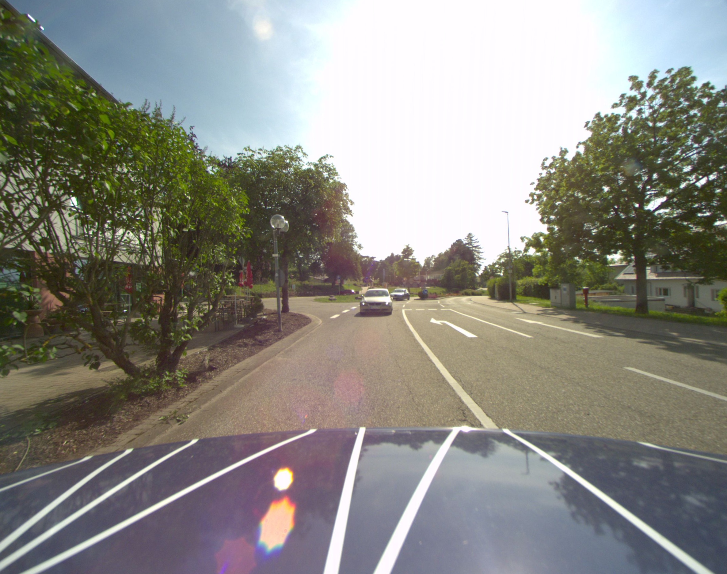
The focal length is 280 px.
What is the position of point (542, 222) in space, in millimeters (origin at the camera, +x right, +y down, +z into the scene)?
(11355, -4098, 17806)

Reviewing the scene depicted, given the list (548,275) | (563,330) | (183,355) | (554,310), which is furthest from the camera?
(548,275)

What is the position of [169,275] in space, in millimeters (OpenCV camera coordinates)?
(-2675, -152, 3831)

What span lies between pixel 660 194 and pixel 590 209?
2.73m

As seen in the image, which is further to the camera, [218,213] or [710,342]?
[710,342]

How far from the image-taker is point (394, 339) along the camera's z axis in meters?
8.69

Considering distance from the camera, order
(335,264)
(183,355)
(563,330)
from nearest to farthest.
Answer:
(183,355) → (563,330) → (335,264)

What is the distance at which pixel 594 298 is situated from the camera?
31.1 m

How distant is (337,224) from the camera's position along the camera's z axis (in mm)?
12023

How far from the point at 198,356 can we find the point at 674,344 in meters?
11.6

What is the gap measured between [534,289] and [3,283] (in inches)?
1429

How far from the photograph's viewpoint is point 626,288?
1787 inches

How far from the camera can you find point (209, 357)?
6.13 meters

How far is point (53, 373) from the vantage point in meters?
2.47

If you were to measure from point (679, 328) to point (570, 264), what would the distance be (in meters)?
11.0

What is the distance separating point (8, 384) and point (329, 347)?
5.93 m

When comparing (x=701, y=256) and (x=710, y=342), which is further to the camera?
(x=701, y=256)

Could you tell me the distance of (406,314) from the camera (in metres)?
15.9

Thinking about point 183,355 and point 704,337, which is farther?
point 704,337

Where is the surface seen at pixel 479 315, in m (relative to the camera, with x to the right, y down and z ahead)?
(6.15, 1.52, 14.89)

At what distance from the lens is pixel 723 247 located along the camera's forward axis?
33.2 ft

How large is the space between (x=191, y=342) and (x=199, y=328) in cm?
53

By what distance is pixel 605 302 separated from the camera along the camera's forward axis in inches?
1127
